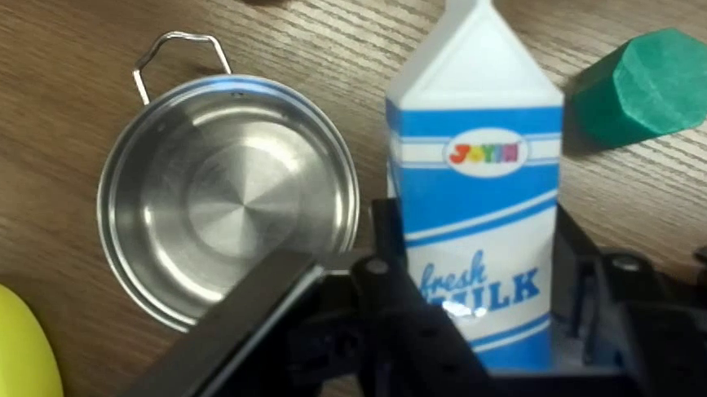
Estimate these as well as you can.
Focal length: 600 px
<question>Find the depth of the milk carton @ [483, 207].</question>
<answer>14.9 cm</answer>
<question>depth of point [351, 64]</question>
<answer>26.3 cm</answer>
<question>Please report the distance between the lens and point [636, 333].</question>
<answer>9.7 cm</answer>
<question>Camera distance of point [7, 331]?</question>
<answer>23.9 cm</answer>
